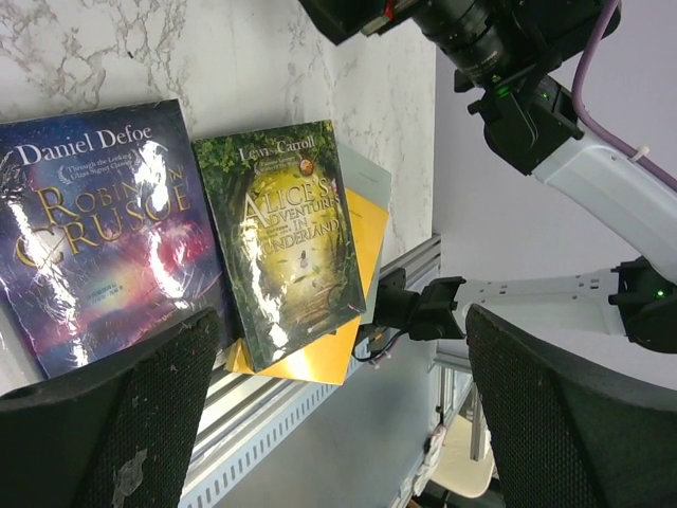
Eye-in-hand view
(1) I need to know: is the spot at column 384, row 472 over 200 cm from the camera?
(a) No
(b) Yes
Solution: a
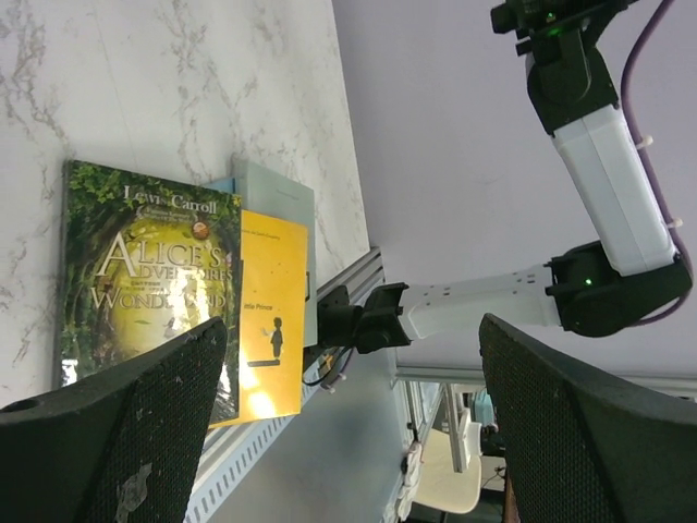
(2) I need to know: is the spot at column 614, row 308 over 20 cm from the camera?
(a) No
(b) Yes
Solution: b
